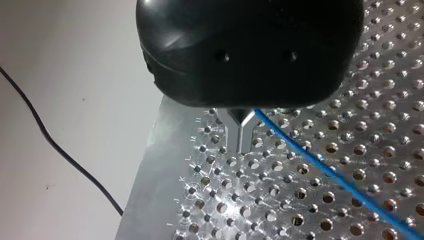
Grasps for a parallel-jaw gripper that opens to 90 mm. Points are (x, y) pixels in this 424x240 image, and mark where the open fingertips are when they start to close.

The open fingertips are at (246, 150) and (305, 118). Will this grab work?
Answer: Yes

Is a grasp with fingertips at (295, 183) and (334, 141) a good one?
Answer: Yes

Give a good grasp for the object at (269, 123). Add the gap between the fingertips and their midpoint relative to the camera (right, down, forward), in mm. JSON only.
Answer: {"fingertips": [[291, 170], [320, 140]], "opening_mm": 34, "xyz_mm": [74, 23, 245]}

